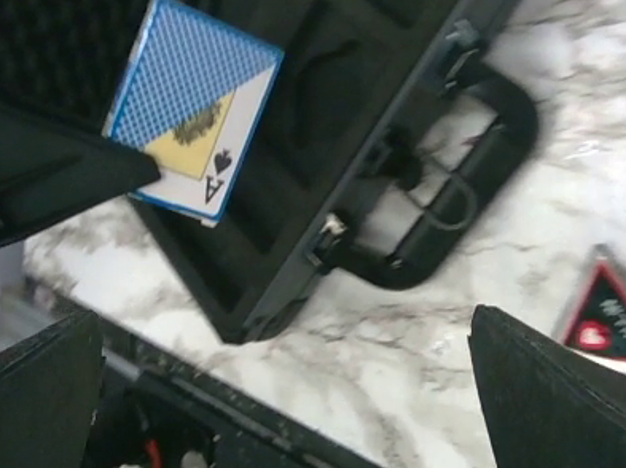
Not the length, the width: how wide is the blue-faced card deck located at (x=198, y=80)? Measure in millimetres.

approx. 64mm

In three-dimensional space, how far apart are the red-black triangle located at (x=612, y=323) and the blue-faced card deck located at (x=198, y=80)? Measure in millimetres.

approx. 230mm

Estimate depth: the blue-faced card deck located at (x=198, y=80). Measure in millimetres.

approx. 290mm

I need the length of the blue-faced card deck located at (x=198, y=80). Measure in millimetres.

approx. 90mm

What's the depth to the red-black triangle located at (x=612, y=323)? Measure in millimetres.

approx. 301mm

